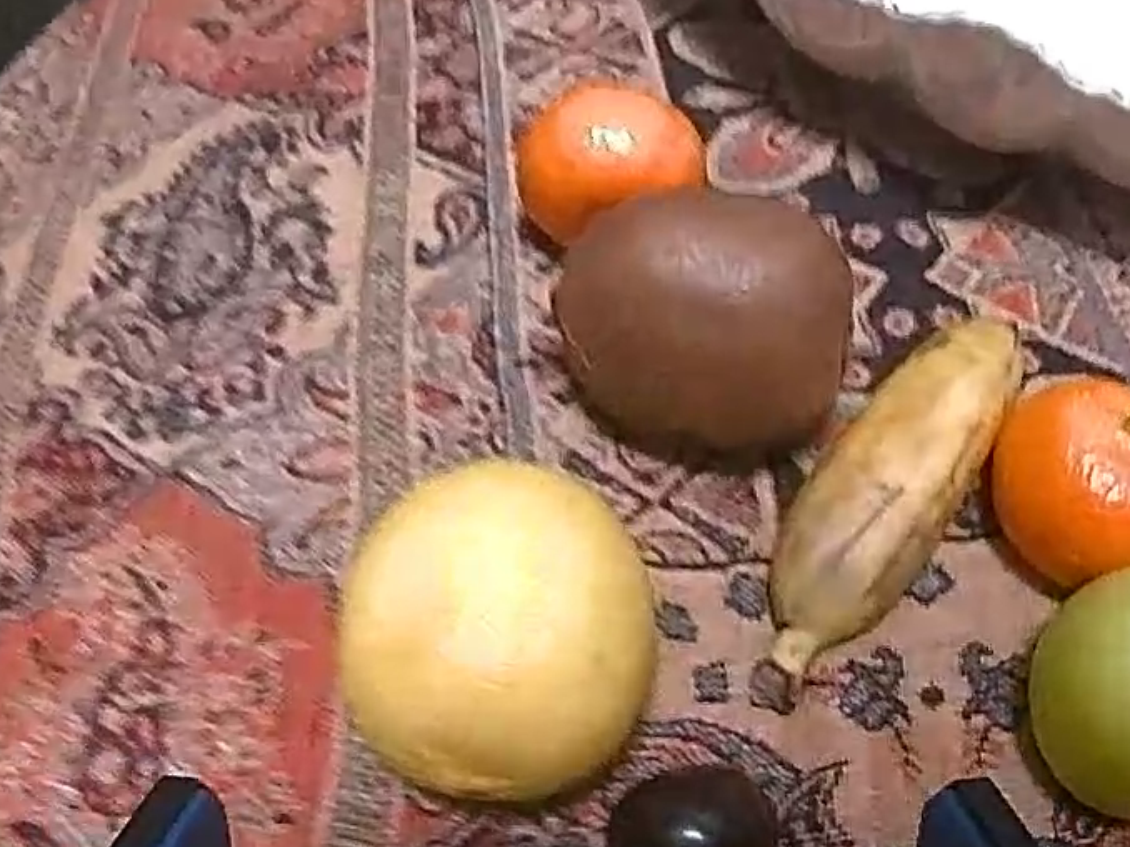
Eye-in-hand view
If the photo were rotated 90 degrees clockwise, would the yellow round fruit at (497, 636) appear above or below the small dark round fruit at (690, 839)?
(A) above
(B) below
A
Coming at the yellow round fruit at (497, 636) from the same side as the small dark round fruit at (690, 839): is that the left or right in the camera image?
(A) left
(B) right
B
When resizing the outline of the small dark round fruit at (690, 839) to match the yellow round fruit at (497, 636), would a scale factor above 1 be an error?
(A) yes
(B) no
B
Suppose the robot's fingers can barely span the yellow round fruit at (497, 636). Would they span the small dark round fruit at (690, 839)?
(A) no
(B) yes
B
